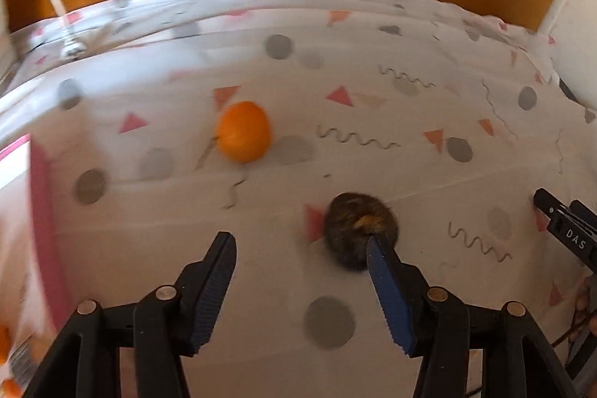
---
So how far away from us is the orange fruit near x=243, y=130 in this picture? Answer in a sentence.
It's about 0.175 meters away.
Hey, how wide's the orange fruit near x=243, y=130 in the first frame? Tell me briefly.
0.037 meters, roughly.
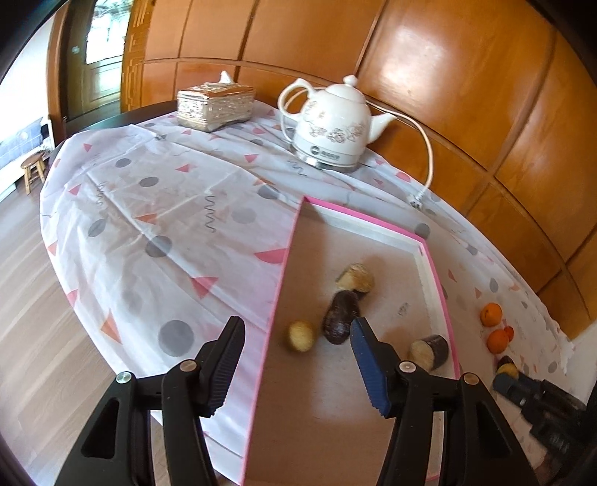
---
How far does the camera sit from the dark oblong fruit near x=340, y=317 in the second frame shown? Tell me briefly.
Approximately 0.169 meters.
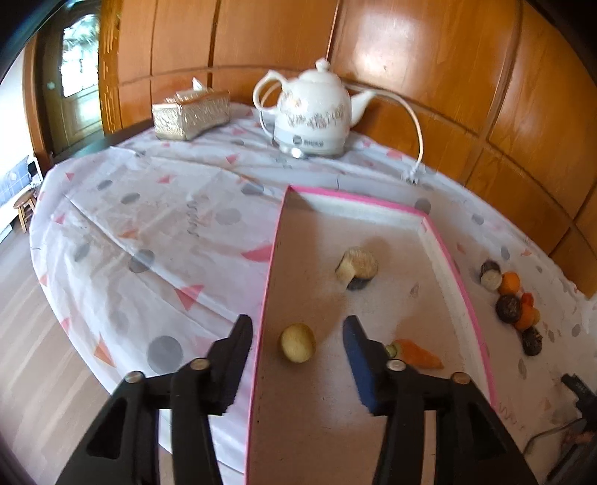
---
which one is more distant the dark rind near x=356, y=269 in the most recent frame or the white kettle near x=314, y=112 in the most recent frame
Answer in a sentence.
The white kettle is the farther one.
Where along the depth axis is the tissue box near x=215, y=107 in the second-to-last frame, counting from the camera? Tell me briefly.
About 0.394 meters.
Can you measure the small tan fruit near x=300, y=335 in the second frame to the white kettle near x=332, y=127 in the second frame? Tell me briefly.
Roughly 0.358 meters in a straight line.
